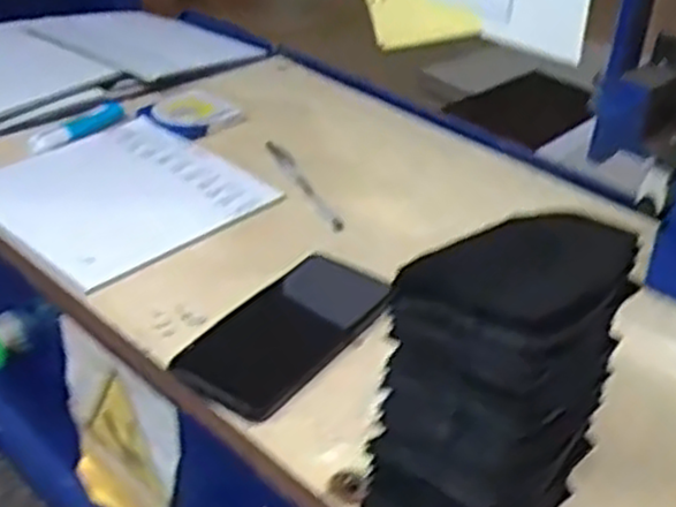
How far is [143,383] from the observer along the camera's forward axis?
533mm

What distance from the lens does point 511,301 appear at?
349mm

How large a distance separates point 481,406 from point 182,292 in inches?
11.54

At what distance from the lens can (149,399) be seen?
538mm

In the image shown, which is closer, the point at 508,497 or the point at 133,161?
the point at 508,497

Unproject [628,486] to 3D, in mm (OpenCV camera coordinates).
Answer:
(164, 132, 470)

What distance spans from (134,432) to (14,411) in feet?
0.67

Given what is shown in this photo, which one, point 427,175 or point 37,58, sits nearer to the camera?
point 427,175

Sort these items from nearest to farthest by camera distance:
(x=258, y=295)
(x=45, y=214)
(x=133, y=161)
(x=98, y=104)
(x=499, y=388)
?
(x=499, y=388), (x=258, y=295), (x=45, y=214), (x=133, y=161), (x=98, y=104)

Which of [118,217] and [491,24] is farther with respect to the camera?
[491,24]

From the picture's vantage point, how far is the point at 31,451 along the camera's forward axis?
0.72 m

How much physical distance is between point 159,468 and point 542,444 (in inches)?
11.46

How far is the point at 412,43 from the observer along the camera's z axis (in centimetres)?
80.8

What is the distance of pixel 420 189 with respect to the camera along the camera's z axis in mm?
743

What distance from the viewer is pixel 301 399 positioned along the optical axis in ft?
1.71

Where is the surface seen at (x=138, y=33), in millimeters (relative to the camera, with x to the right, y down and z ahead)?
(-239, -263, 1028)

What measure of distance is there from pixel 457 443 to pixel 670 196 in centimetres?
31.4

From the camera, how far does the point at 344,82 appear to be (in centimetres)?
92.1

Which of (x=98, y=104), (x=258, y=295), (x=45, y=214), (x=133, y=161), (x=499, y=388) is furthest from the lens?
(x=98, y=104)

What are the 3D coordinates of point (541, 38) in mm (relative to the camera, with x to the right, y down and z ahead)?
(172, -182, 708)

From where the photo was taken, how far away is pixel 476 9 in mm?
747

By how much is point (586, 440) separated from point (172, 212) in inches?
14.26

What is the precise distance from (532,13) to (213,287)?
13.96 inches
